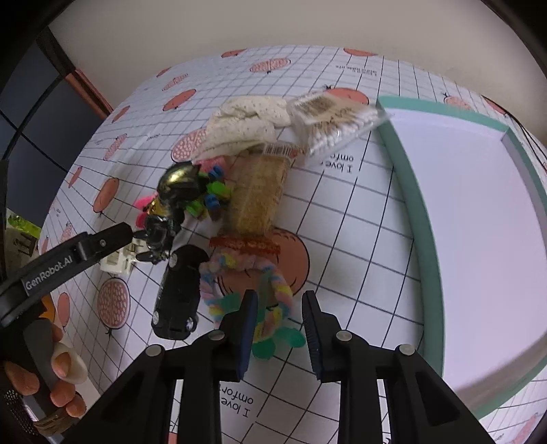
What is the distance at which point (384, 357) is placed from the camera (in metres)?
0.061

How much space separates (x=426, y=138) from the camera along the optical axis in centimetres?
16.0

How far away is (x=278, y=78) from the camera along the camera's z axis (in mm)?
248

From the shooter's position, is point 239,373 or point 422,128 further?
point 422,128

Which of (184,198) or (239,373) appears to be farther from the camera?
(184,198)

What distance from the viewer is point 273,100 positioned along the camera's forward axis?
17.9 cm

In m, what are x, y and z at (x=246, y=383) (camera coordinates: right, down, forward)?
(-0.022, 0.104, 0.126)

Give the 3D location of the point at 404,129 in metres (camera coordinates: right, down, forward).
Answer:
(0.134, -0.117, 0.168)

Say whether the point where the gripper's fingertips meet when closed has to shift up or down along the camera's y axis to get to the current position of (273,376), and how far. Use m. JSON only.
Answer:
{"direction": "down", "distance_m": 0.058}

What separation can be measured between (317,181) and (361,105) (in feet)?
0.278

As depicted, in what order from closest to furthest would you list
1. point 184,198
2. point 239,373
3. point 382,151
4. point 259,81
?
point 239,373, point 184,198, point 382,151, point 259,81

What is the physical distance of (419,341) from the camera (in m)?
0.111

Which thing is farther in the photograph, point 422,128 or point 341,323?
point 422,128

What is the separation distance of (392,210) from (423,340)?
0.336ft

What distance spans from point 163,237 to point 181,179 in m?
0.051

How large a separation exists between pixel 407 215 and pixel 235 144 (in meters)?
0.152

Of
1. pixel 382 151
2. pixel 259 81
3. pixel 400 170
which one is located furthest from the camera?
pixel 259 81

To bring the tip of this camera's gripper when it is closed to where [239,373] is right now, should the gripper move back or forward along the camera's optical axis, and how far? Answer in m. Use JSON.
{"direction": "back", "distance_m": 0.068}

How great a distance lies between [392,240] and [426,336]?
7.6cm

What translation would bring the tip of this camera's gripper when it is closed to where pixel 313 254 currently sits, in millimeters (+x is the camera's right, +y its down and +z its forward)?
(25, -26, 21)

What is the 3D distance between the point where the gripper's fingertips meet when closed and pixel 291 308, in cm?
1.5

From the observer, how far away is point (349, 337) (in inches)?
2.76

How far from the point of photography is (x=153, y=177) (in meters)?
0.222

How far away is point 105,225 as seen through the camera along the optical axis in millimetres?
220

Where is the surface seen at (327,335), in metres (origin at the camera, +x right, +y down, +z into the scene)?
(0.020, 0.037, 0.074)

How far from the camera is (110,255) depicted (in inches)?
6.34

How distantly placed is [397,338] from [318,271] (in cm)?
7.6
